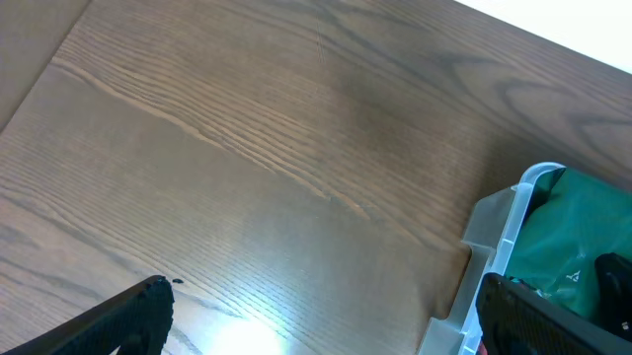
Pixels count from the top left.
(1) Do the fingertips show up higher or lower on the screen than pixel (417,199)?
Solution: Lower
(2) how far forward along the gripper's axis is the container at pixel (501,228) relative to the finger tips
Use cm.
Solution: About 18.1 cm
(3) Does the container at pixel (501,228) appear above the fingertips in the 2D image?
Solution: Yes
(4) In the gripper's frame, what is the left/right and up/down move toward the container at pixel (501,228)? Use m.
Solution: 0.175 m right, 0.104 m down
